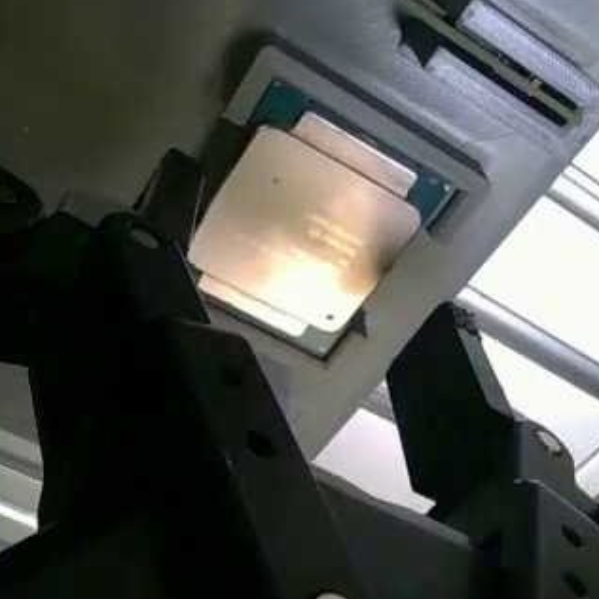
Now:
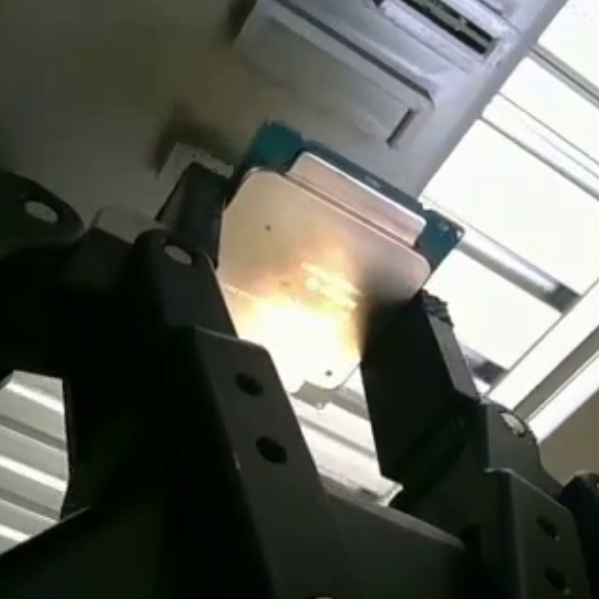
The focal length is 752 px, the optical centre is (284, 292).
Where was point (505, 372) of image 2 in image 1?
hidden
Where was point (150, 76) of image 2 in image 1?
[121, 145]
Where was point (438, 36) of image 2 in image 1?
[503, 102]
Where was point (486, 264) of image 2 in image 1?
[537, 359]
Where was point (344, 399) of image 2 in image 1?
hidden
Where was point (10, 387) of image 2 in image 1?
out of view
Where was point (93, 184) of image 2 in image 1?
hidden
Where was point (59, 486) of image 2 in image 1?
out of view
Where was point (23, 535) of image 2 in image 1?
out of view
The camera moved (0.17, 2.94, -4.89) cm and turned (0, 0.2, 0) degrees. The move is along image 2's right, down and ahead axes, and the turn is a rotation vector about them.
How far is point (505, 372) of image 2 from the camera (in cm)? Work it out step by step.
In image 1: hidden, so can't triangulate
Depth by eye ≈ 28.6 cm
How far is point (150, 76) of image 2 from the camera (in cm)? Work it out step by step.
In image 1: (121, 145)
Lens distortion: small
Without the rotation = (121, 145) rotated by (0, -0.2, 0) degrees = (118, 145)
Disparity in y = 145 - 76 = 69 px
Pixels from centre = 145 - 292 = -147 px
Depth = (focal length × move down - pixels from centre × move ahead) / disparity = (752 × 2.94 - (-147) × (-4.89)) / 69 = (2210.88 - 718.83) / 69 = 1492.05 / 69 = 21.6 cm
